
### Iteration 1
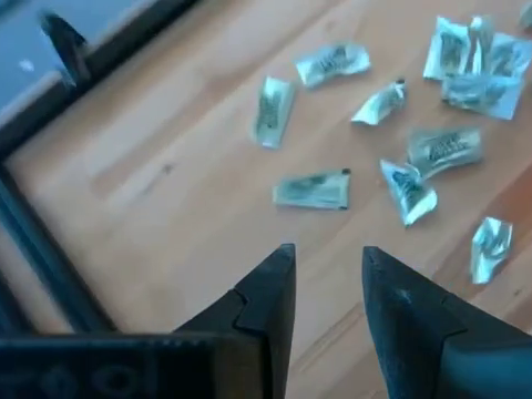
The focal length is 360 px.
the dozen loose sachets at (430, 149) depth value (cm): 28.2

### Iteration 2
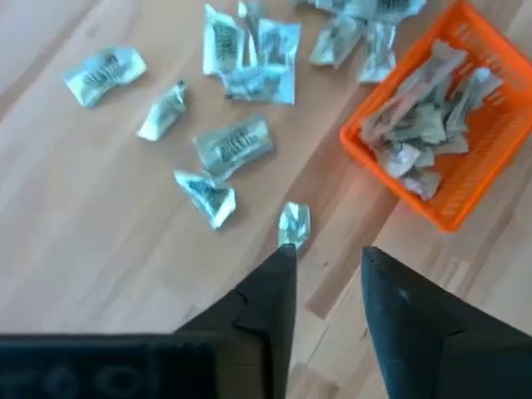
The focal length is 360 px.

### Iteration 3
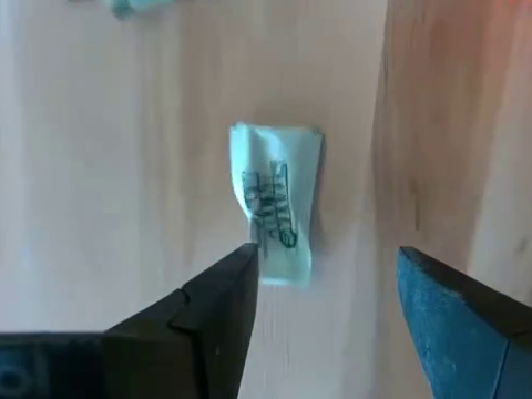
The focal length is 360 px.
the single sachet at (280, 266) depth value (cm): 14.2

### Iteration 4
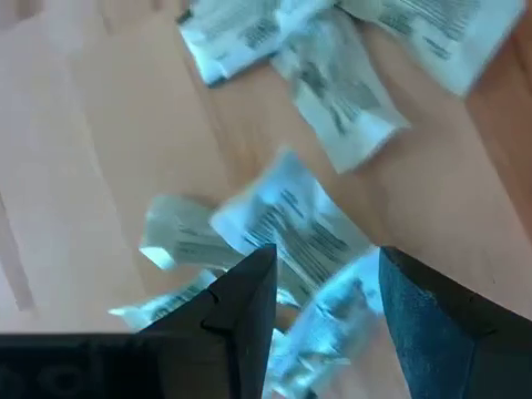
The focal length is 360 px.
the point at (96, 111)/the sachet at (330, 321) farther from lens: point at (96, 111)

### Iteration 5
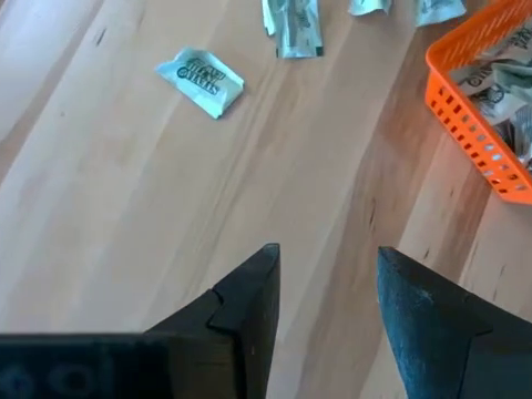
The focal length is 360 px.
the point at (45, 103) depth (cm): 27.2
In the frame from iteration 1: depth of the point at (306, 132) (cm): 31.3
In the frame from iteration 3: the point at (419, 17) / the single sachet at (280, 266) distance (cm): 10.5
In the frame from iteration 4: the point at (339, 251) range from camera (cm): 11.7
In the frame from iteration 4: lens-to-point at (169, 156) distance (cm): 14.1
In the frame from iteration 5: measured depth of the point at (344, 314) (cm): 22.5
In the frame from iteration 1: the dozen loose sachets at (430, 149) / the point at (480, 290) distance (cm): 11.7
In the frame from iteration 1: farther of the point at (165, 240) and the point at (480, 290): point at (165, 240)
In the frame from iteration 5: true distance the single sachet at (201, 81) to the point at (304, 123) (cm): 7.9
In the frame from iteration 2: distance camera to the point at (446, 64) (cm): 29.4
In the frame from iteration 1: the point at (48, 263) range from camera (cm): 32.1
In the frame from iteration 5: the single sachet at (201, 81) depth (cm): 26.0
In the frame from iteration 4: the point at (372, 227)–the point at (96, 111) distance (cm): 11.6
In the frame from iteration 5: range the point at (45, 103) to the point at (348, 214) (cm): 23.0
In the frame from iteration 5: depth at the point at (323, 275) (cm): 23.0
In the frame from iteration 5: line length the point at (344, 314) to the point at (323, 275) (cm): 2.7
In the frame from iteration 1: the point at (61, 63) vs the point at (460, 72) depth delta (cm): 5.4
